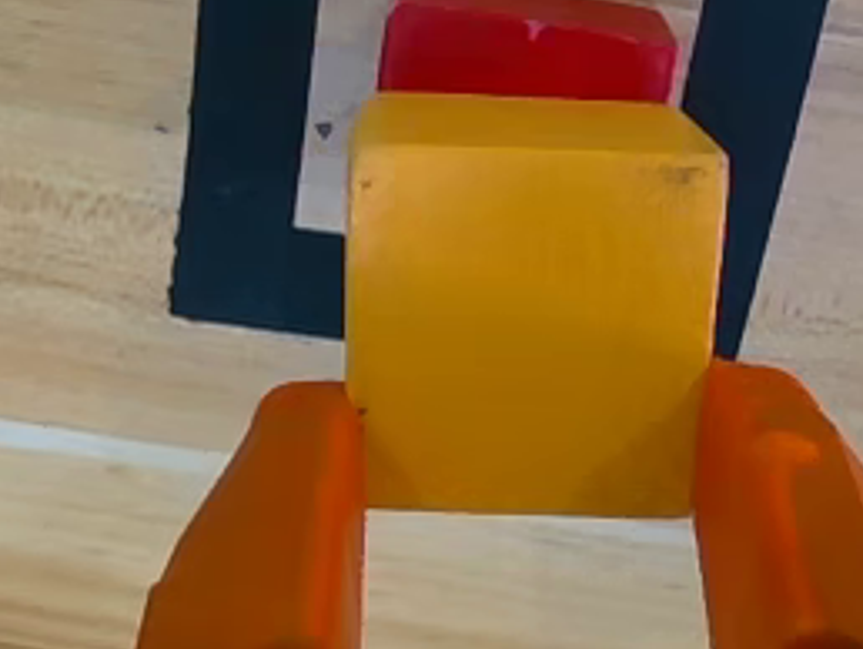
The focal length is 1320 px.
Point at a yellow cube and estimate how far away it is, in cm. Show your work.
Location: (530, 232)
Endpoints: (350, 299), (714, 311)
Size in pixels = sqrt((714 - 350)**2 + (311 - 299)**2) = 364 px
Actual size ~ 4.0 cm
Depth = focal length * actual size / size in pixels = 1320 * 4.0 / 364 = 14.5 cm
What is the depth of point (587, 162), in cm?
13.8
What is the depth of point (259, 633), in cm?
10.4
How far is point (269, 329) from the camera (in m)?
0.237
